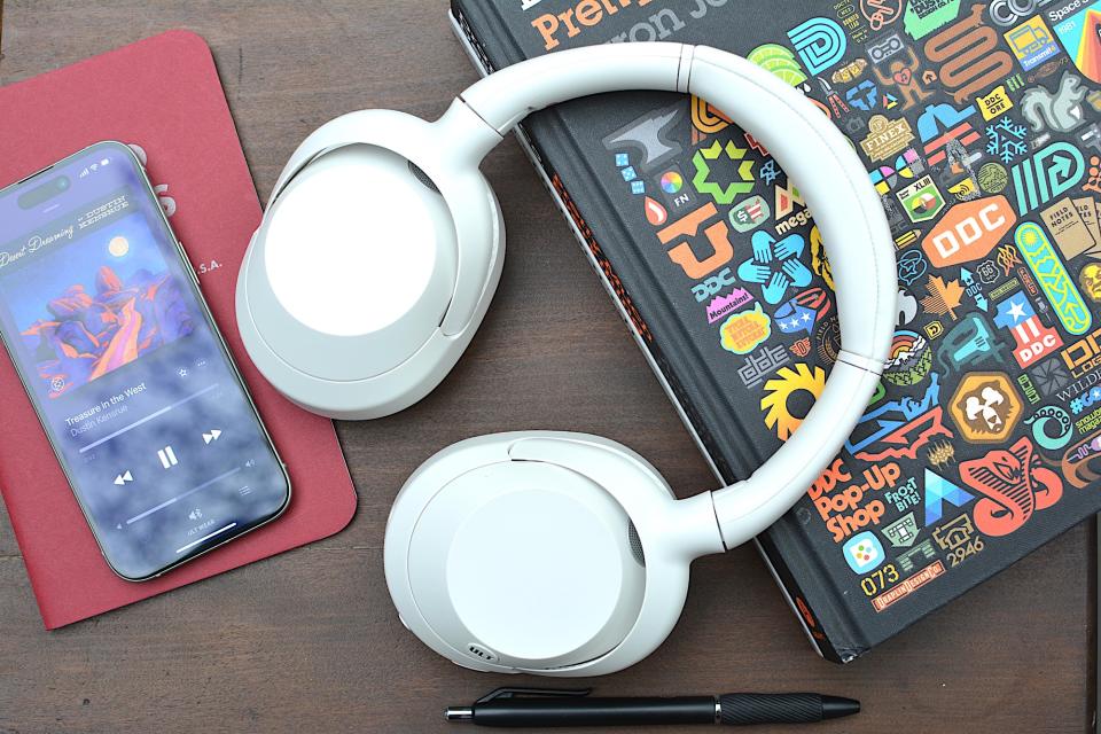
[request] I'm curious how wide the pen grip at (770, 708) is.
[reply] 1.0 cm
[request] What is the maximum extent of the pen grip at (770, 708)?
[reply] 3.7 cm
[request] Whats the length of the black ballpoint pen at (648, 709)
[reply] 14.8 cm
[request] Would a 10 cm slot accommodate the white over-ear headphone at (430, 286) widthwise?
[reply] No
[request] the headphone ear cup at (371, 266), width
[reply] 8.0 cm
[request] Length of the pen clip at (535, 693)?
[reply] 4.3 cm
